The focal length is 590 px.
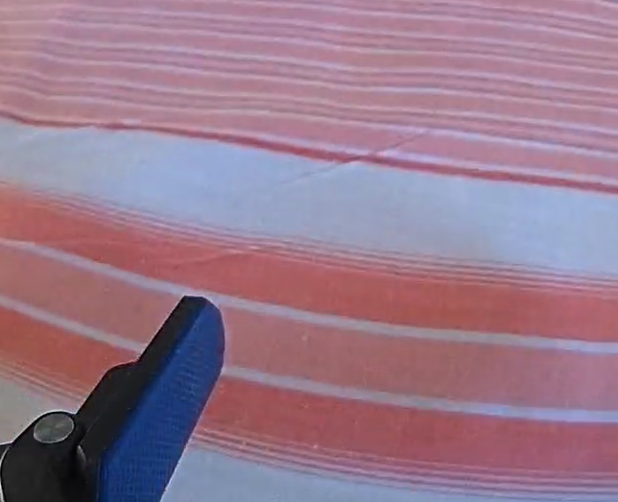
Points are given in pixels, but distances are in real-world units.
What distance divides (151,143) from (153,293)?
47mm

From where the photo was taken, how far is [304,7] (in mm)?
187

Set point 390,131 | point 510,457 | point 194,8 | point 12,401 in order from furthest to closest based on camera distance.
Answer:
point 194,8 → point 390,131 → point 12,401 → point 510,457

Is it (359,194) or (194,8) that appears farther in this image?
(194,8)

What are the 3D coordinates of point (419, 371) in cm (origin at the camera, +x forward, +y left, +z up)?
(13.0, -2.4, -2.8)

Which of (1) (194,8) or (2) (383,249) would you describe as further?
(1) (194,8)

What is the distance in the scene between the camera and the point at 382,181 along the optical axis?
0.153m

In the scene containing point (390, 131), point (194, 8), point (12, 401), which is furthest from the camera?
point (194, 8)

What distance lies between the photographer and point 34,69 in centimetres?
19.4

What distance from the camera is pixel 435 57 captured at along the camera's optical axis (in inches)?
6.71

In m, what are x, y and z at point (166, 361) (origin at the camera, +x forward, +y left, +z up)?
(0.100, 0.025, -0.019)

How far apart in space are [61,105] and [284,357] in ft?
0.374

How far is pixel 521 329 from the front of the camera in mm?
131

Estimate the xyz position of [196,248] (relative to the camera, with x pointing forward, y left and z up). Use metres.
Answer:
(0.152, 0.029, 0.000)

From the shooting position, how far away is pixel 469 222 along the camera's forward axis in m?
0.145

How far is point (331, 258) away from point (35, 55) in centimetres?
14.0

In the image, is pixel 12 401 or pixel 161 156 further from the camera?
pixel 161 156

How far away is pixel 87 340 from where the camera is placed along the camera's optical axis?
14.4cm

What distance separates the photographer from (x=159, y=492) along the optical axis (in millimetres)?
92

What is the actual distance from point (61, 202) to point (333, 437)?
10.1cm

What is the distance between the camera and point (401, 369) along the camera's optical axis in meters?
0.131

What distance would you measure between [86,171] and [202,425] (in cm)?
8.2
